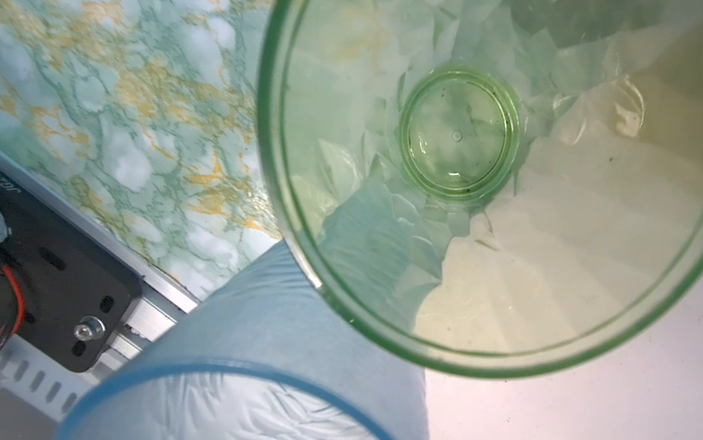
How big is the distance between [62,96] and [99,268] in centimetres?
8.5

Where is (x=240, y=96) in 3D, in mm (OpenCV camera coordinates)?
(-53, -58, 214)

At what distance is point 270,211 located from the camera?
224mm

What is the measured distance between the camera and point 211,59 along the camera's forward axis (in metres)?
0.213

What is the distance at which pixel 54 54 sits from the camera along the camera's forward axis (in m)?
0.230

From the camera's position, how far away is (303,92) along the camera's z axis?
7.1cm

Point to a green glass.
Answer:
[511, 145]

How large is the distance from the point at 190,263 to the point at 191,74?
9.5 centimetres

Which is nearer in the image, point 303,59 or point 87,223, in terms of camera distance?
point 303,59

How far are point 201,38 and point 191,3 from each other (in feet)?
0.047

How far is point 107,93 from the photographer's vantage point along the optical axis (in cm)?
22.8

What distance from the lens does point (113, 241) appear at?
0.246 metres

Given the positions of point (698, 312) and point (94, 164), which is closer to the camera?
point (698, 312)

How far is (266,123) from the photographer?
0.069m

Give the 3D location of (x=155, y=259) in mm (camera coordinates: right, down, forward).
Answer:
(-109, 22, 244)

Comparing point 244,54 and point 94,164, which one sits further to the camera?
point 94,164

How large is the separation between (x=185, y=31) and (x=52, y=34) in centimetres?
6.7

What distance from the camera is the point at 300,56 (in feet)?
0.225
